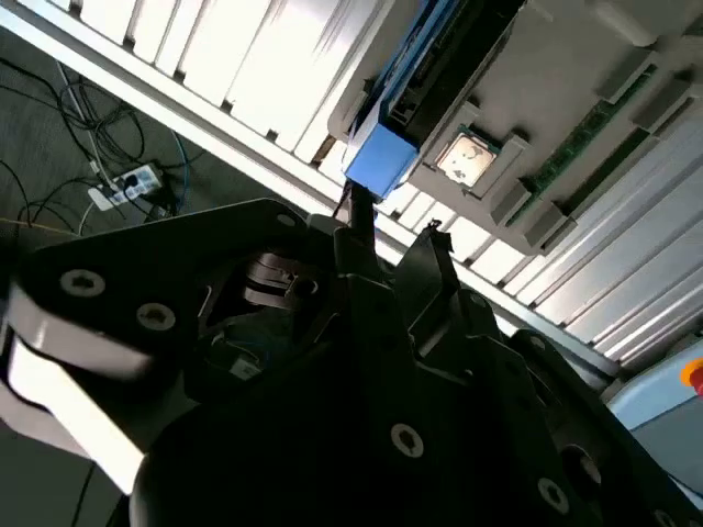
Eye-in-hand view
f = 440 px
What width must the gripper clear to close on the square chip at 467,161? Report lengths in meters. 0.033 meters or so.
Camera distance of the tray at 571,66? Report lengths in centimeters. I'd say 29.2 centimeters.
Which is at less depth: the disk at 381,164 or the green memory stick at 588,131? Closer: the disk
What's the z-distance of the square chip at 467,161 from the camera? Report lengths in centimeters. 31.8 centimeters or so.
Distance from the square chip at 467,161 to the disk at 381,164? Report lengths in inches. Looks like 6.3 inches.
